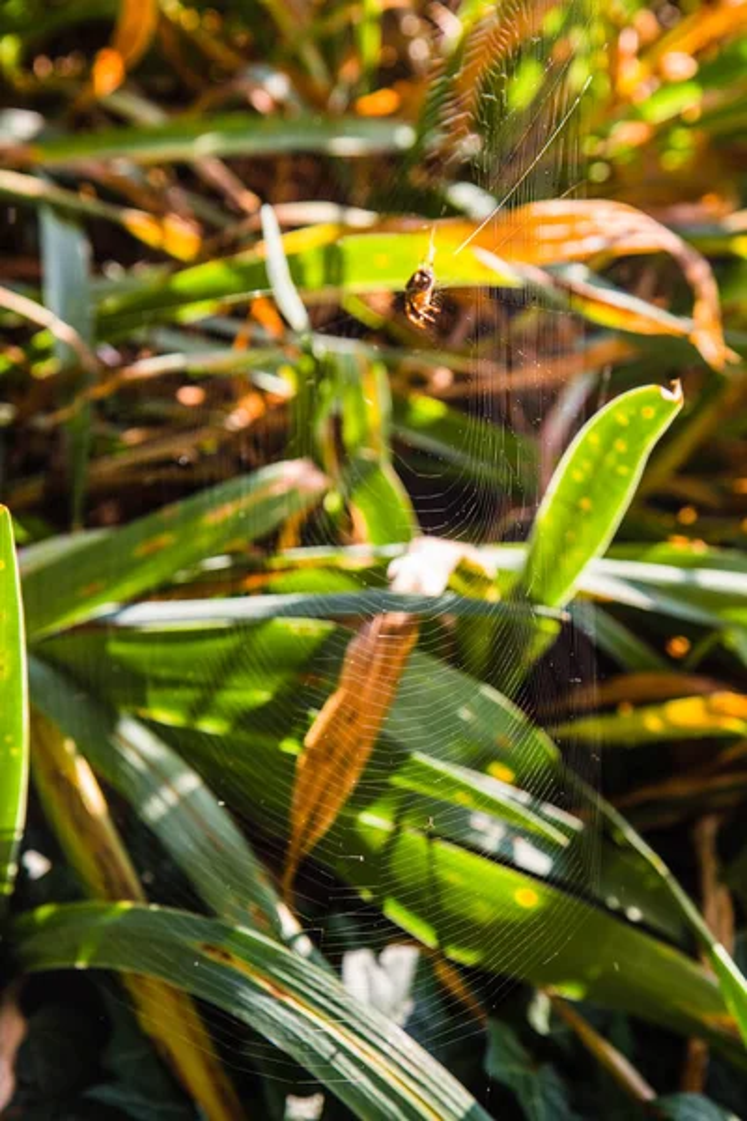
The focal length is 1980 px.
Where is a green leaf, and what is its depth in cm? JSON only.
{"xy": [477, 893], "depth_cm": 53.0}
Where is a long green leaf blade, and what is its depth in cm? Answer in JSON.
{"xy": [167, 542], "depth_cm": 59.1}
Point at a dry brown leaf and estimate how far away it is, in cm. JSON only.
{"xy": [122, 884], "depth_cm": 53.8}
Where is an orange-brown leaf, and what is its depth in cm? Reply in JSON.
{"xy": [348, 729], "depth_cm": 52.5}
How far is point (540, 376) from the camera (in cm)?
66.0
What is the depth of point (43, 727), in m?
0.560
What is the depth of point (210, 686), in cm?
55.5
